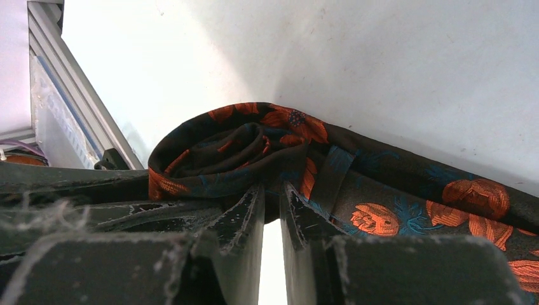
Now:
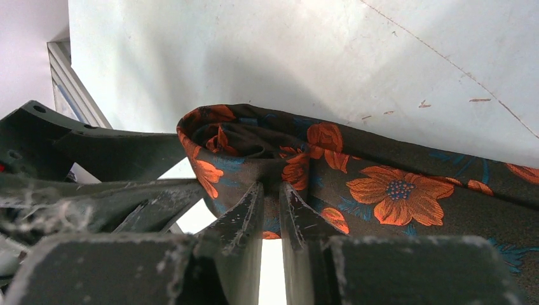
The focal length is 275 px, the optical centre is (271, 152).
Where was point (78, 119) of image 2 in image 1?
[63, 101]
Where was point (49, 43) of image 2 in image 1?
[30, 3]
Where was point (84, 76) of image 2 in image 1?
[81, 52]
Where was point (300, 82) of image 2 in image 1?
[447, 116]
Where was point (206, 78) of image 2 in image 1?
[282, 85]
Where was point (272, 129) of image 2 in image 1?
[388, 170]
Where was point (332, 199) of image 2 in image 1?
hidden
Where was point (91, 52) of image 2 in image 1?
[97, 24]
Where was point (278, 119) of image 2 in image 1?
[401, 159]
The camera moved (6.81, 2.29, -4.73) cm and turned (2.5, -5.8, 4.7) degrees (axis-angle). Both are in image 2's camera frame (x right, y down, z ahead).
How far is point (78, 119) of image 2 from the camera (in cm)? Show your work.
In image 1: (63, 101)
Lens distortion: small
Corrected for the turn = (63, 101) rotated by (-2.5, 5.8, -4.7) degrees = (102, 131)
Disparity in x = 102 - 78 = 24 px
Pixels from centre = 102 - 271 = -169 px
Depth = (focal length · move right - pixels from centre · move ahead) / disparity = (275 · 6.81 - (-169) · (-4.73)) / 24 = (1872.75 - 799.37) / 24 = 1073.38 / 24 = 44.7 cm
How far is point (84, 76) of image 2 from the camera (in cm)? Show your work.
In image 1: (81, 52)
Lens distortion: small
Corrected for the turn = (81, 52) rotated by (-2.5, 5.8, -4.7) degrees = (115, 85)
Disparity in x = 115 - 84 = 31 px
Pixels from centre = 115 - 271 = -156 px
Depth = (focal length · move right - pixels from centre · move ahead) / disparity = (275 · 6.81 - (-156) · (-4.73)) / 31 = (1872.75 - 737.88) / 31 = 1134.87 / 31 = 36.6 cm
